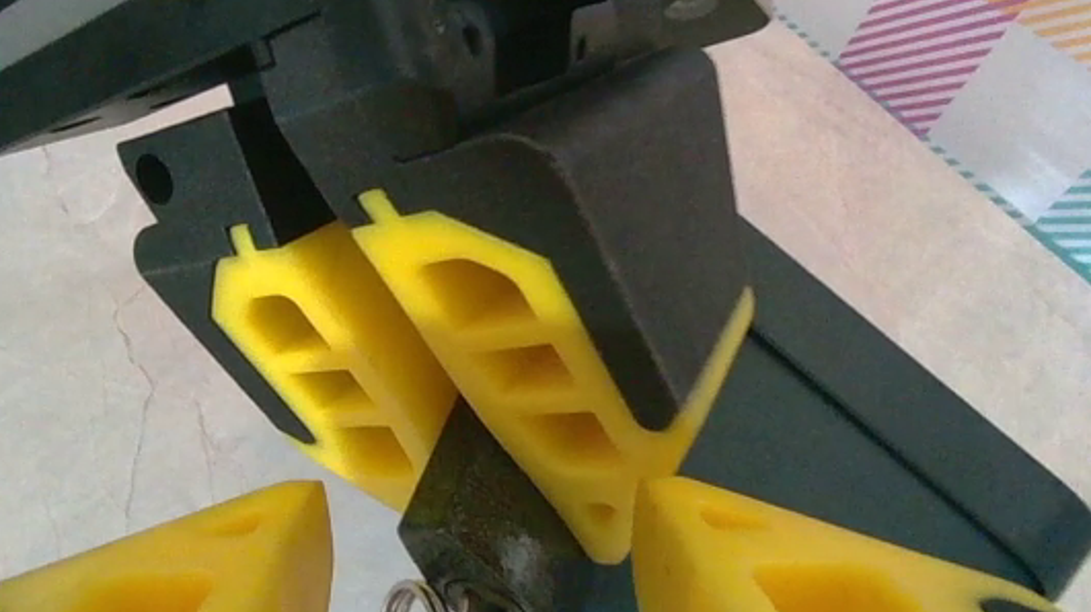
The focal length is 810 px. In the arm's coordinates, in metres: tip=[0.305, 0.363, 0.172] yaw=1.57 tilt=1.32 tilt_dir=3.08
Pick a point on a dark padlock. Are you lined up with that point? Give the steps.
Dark padlock: pixel (490, 534)
Spot straight below the gripper: (478, 530)
Offset right in the image ≈ 0.002 m
Offset up in the image ≈ 0.000 m
Image right, in the arm's axes = (cos(yaw), sin(yaw)) = (cos(1.57), sin(1.57)) = (0.001, 1.000)
Image up, in the arm's axes = (-sin(yaw), cos(yaw)) = (-1.000, 0.001)
Move = offset right × image right + offset up × image up = 0.002 × (0.001, 1.000) + 0.000 × (-1.000, 0.001) = (0.000, 0.002) m
Goal = tip + move = (0.305, 0.363) + (0.000, 0.002) = (0.305, 0.365) m
Distance to move = √(0.000² + 0.002²) = 0.002 m
Lined up (within 0.02 m)? 0.002 < 0.02, so yes
